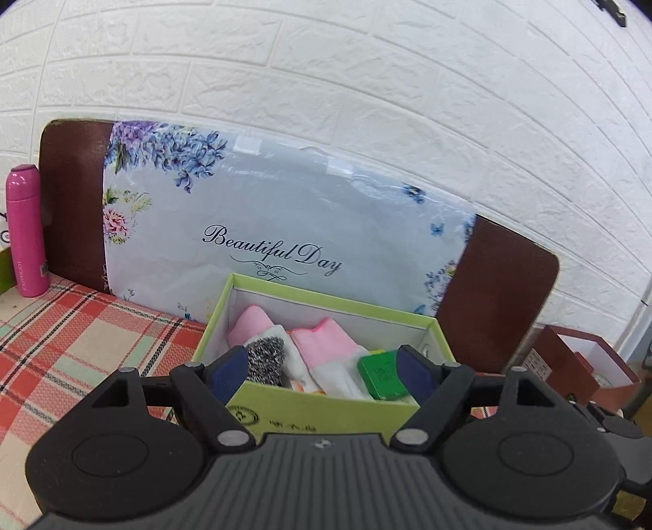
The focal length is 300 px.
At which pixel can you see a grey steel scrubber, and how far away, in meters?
(267,359), 0.288 meters

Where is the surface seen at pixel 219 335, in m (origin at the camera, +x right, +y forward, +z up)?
(-0.111, 0.313, -0.065)

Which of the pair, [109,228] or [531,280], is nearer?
[109,228]

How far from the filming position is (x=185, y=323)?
0.40 meters

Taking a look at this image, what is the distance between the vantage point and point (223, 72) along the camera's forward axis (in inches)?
11.33

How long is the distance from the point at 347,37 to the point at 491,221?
299mm

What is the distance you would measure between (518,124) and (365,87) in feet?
0.73

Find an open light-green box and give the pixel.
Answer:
(326, 412)

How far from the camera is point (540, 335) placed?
46.1 cm

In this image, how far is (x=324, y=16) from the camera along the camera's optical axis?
259mm

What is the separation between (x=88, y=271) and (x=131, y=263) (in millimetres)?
95

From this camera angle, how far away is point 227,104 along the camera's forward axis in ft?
1.01

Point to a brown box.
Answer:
[583,367]

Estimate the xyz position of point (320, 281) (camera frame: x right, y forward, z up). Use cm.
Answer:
(-0.2, 38.5, -0.6)

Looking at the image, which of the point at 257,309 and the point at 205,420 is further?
the point at 257,309

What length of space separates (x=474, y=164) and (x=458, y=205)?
0.06 meters

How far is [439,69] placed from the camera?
29.0cm

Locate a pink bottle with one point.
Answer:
[27, 228]

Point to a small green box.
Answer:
(381,377)

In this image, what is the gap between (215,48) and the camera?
272 millimetres

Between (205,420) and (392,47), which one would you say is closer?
(205,420)

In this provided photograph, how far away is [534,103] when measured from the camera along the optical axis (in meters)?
0.30
